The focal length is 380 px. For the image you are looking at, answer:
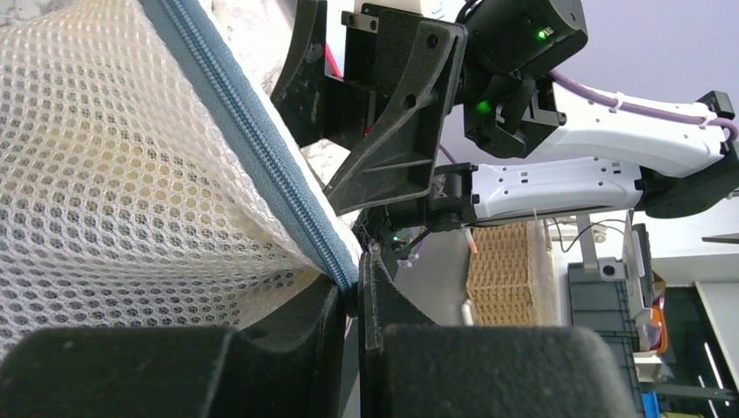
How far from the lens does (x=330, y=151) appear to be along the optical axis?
494 millimetres

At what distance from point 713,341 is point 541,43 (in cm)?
369.8

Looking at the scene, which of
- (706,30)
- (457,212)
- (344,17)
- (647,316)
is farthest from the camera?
(647,316)

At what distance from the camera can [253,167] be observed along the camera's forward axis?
4.15 inches

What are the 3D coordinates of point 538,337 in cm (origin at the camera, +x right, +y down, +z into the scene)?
(1.5, 1.1, 3.4)

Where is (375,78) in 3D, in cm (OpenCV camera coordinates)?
(0.1, -9.1, 25.4)

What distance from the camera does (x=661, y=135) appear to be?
13.96 inches

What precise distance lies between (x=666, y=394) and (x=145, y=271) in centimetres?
316.2

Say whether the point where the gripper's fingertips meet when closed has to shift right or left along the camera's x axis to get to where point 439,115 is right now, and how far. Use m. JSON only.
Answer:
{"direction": "right", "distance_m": 0.046}

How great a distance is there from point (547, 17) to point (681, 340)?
3769mm

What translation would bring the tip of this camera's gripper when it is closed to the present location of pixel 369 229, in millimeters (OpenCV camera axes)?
(1, 4, 400)

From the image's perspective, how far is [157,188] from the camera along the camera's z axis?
13.1 cm

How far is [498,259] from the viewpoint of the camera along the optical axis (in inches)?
37.00

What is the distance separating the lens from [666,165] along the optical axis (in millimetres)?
386

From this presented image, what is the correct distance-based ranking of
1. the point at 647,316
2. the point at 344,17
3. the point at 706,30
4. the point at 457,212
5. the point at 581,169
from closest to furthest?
the point at 344,17 < the point at 581,169 < the point at 457,212 < the point at 706,30 < the point at 647,316

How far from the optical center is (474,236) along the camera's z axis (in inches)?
39.98

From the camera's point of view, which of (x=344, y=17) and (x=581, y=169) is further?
(x=581, y=169)

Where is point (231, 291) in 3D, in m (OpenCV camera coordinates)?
(-0.053, 0.029, 0.140)

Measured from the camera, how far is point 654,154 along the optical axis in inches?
14.67

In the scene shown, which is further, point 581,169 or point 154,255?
point 581,169

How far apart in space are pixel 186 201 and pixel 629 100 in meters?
0.39

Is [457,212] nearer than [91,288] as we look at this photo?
No

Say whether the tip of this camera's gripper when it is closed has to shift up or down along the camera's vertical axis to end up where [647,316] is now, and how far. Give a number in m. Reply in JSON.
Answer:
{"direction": "down", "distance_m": 0.164}

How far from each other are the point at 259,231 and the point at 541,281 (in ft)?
2.87

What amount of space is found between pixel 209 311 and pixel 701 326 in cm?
396.8

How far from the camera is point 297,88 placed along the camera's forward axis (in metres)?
0.26

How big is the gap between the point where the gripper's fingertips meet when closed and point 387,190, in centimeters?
9.8
